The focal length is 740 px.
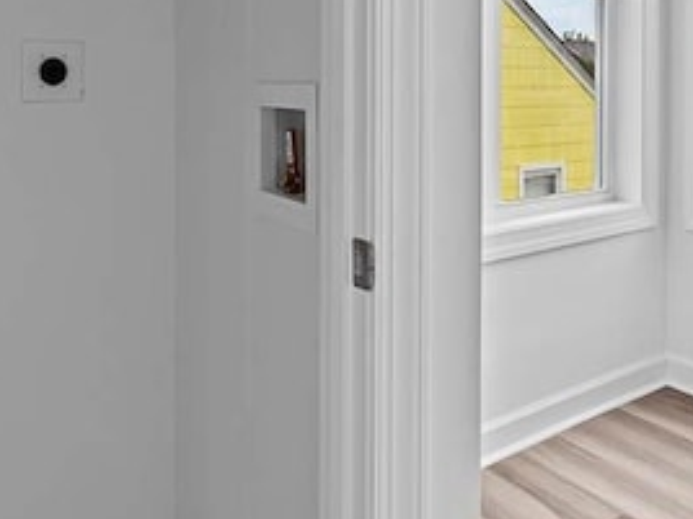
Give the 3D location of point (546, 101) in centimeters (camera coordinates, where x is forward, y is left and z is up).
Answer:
(249, -71, 56)

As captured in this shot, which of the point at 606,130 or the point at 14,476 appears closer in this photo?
the point at 14,476

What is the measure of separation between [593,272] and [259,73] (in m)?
1.74

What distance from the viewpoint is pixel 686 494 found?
218cm

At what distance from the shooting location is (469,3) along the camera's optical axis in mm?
932

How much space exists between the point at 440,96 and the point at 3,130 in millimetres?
968

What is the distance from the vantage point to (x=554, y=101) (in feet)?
8.23

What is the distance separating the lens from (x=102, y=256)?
1.64 m

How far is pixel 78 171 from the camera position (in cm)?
159

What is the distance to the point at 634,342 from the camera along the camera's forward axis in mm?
2779

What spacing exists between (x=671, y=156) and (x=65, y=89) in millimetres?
2169

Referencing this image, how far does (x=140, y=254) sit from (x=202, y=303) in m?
0.21

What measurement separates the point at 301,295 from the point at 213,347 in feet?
1.35

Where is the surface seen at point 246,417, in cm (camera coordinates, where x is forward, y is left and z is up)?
(141, 16, -26)

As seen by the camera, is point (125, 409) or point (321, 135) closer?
point (321, 135)

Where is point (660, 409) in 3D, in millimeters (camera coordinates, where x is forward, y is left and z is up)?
(2698, -1150, -530)

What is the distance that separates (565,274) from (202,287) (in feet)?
4.64

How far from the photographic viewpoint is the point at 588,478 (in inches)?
90.7

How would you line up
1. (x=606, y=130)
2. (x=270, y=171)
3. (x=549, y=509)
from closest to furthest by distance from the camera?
(x=270, y=171)
(x=549, y=509)
(x=606, y=130)

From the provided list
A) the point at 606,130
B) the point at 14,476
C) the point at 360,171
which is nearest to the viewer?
the point at 360,171

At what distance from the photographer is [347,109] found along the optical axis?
96cm

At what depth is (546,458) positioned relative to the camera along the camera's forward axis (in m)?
2.44

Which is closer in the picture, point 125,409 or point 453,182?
point 453,182
